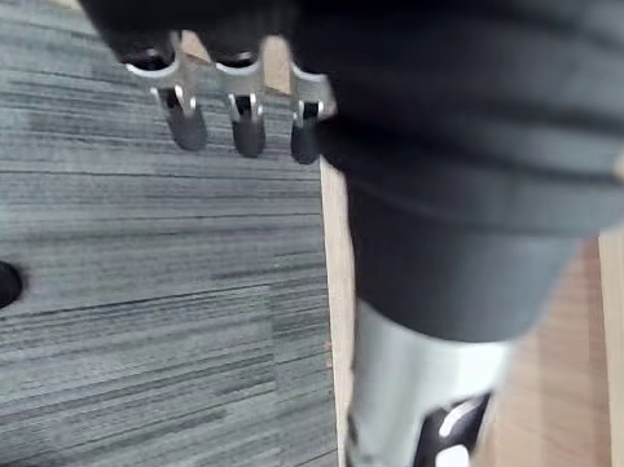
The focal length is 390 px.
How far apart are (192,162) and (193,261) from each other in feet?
0.502

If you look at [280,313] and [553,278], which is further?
[280,313]

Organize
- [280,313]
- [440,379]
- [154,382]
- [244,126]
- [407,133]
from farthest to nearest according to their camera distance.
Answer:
[280,313] > [154,382] > [244,126] > [440,379] > [407,133]

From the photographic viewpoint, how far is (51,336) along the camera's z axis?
1.645 feet

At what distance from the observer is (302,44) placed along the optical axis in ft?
0.189

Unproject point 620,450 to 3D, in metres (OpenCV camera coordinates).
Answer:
(0.260, 0.183, 0.332)

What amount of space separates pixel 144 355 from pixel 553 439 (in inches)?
26.24

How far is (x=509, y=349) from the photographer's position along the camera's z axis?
0.085 metres

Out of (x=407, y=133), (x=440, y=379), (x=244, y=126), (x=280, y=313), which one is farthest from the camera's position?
(x=280, y=313)

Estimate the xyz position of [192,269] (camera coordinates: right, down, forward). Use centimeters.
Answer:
(-18.3, 5.4, 59.3)

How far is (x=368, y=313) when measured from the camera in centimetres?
9.0

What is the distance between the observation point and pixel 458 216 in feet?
0.174

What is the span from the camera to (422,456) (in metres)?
0.098

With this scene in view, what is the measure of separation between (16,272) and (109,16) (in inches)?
21.41

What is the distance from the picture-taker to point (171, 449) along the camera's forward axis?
0.570 m

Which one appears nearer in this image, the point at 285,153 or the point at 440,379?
the point at 440,379

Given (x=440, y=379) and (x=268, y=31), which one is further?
(x=440, y=379)

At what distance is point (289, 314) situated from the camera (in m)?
0.671

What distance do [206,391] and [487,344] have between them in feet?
1.997

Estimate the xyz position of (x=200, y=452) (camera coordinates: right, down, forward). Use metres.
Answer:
(-0.169, 0.327, 0.590)

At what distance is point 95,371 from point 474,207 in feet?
1.958

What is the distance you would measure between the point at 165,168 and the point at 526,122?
590 millimetres

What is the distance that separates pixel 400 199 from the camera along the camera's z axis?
2.24 inches
